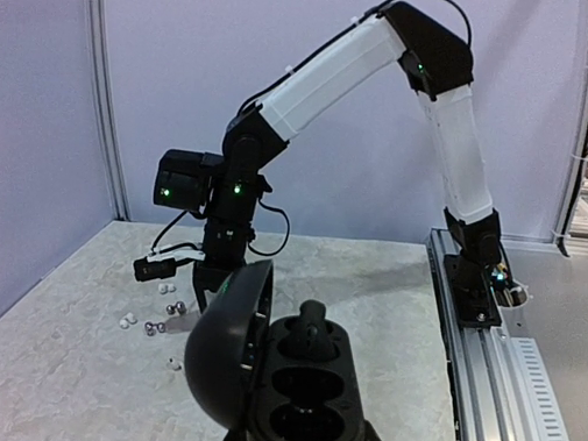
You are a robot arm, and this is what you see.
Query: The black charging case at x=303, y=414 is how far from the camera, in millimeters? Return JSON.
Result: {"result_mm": 70}
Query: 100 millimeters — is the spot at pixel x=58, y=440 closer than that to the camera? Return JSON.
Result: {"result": false}
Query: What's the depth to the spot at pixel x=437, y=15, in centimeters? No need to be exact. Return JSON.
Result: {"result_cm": 62}
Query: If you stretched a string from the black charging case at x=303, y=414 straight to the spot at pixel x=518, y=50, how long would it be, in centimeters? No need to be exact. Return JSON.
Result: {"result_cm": 77}
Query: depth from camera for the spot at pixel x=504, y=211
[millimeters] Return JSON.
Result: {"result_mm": 745}
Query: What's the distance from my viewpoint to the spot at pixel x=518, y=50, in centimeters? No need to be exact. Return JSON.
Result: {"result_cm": 61}
